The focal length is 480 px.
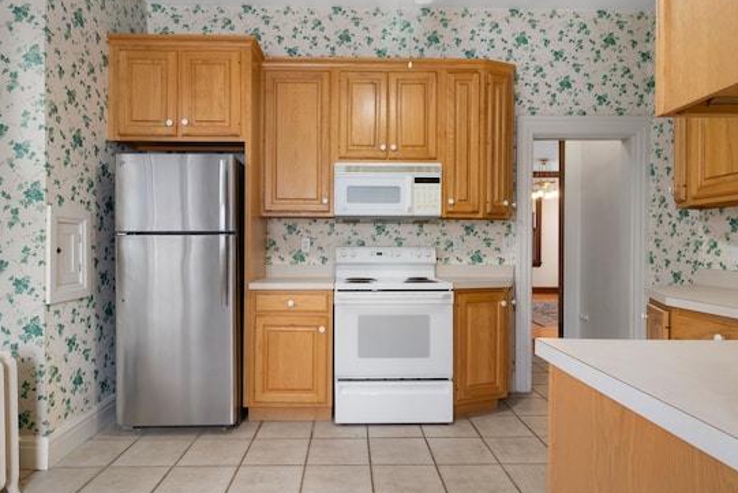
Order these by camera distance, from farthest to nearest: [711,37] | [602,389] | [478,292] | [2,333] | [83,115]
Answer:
[478,292]
[83,115]
[2,333]
[602,389]
[711,37]

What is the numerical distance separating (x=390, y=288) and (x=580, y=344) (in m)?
1.84

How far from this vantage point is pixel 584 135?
12.1ft

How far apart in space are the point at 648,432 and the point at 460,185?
262 centimetres

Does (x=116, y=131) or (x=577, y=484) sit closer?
(x=577, y=484)

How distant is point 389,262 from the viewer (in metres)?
3.55

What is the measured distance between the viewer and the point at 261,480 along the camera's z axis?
7.26ft

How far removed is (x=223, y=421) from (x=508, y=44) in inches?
129

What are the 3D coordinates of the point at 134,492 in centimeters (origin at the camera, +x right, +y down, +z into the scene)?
(-104, 109, 208)

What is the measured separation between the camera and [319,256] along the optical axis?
11.7 feet

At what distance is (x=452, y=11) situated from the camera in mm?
3640

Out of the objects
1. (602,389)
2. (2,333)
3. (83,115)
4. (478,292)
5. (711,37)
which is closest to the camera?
(711,37)

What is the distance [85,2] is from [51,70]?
599 mm

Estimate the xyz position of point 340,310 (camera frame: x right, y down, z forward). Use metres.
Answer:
(-0.18, 0.39, 2.96)

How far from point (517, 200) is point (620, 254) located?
3.28 feet

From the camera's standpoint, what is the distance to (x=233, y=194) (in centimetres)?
280

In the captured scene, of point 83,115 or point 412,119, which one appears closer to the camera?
point 83,115

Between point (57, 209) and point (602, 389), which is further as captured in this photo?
point (57, 209)

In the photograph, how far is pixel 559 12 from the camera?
12.1 feet

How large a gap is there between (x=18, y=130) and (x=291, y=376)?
195 centimetres

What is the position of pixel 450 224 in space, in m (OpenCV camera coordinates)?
(0.60, -0.16, 3.62)

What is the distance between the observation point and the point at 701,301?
90.1 inches

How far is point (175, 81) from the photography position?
9.78 feet
